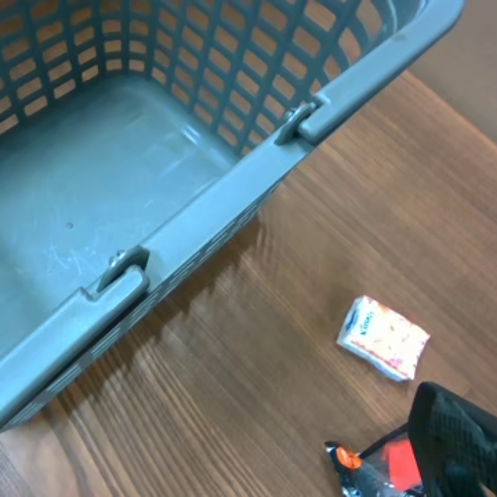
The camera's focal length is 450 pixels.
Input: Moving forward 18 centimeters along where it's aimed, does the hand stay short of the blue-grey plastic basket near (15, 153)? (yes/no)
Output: Yes.
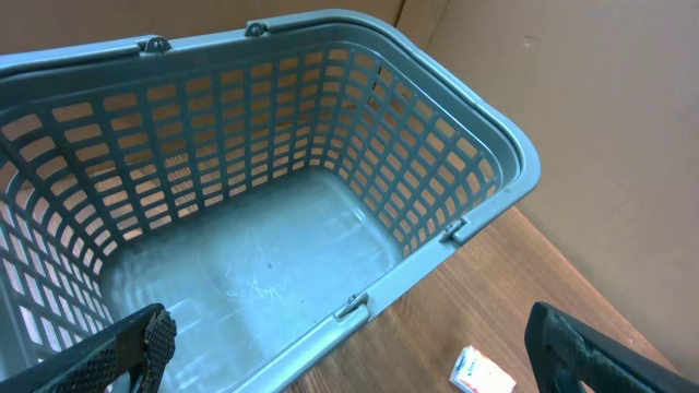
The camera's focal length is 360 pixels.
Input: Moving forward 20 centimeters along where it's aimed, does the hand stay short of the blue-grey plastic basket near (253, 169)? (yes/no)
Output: Yes.
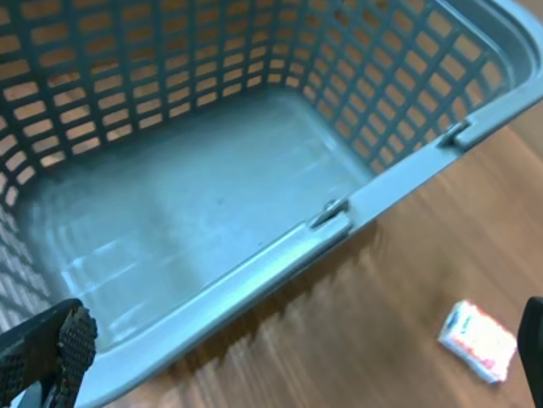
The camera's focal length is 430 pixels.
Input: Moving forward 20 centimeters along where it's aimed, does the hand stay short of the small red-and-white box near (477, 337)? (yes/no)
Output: Yes.
